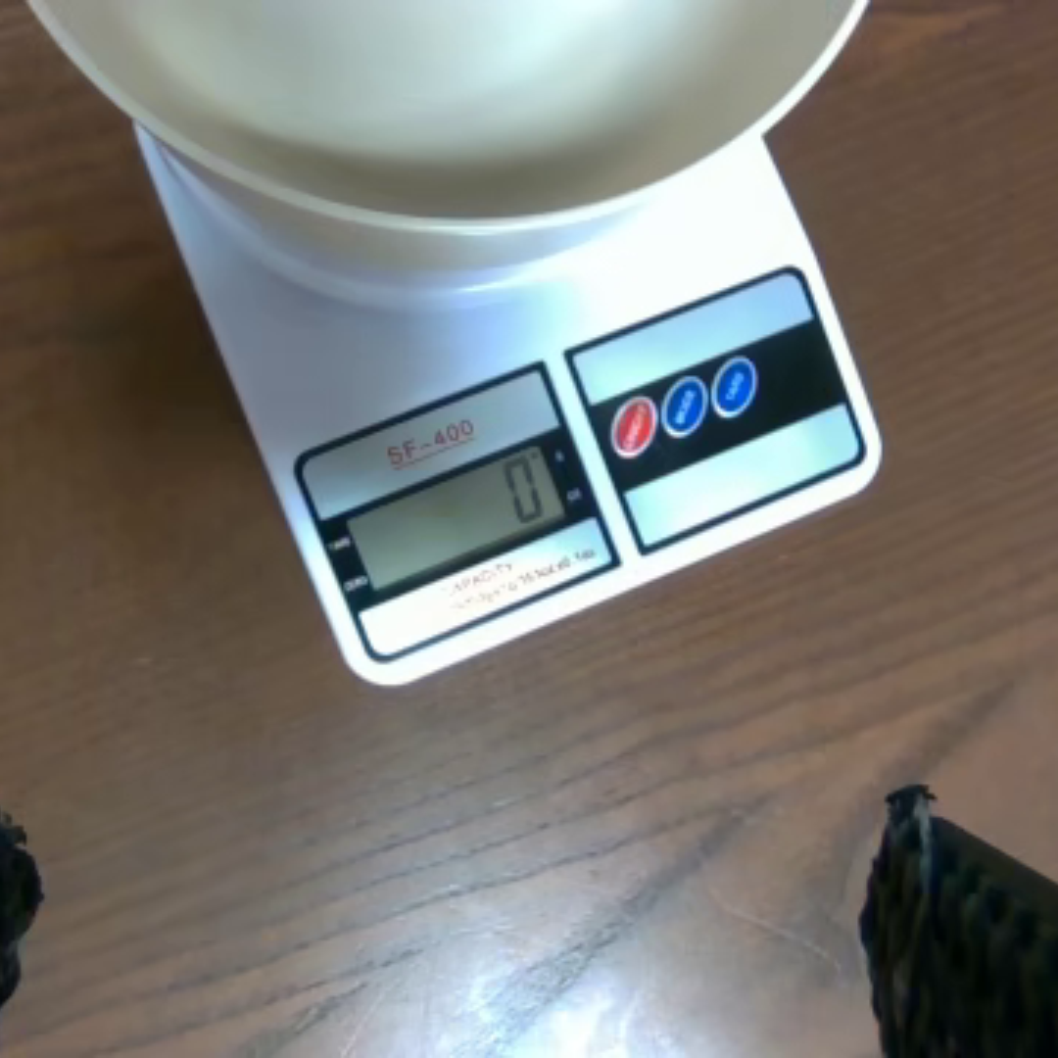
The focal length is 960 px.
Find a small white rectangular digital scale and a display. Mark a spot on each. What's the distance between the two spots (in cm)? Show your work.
Small white rectangular digital scale: pixel (539, 436), depth ≈ 24.0 cm
Display: pixel (486, 504), depth ≈ 23.8 cm
Gap in the image plane ≈ 2.2 cm
Depth gap = 24.0 - 23.8 = 0.2 cm
Total distance = √(gap in the image plane² + depth gap²) = √(2.2² + 0.2²) = 2.2 cm
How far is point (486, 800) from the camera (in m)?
0.249
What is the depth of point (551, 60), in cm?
23.0
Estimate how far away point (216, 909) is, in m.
0.241
